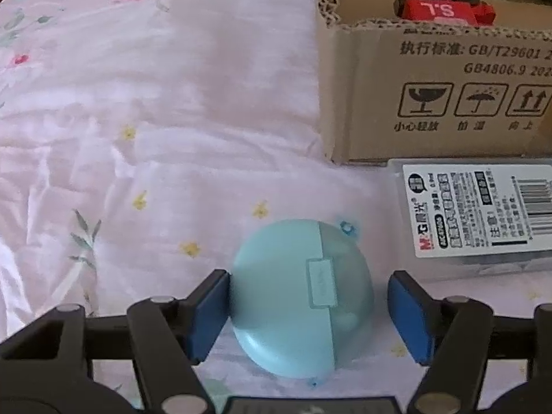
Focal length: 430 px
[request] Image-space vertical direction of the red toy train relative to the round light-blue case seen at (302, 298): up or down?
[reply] up
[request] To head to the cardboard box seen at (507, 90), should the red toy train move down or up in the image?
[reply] down
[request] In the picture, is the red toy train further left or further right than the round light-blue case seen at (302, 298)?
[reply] right
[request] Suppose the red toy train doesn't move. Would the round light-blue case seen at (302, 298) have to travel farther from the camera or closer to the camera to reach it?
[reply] farther
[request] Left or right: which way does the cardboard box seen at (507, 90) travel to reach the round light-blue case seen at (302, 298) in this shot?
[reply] left
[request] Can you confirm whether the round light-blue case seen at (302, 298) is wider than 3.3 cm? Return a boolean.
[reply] True
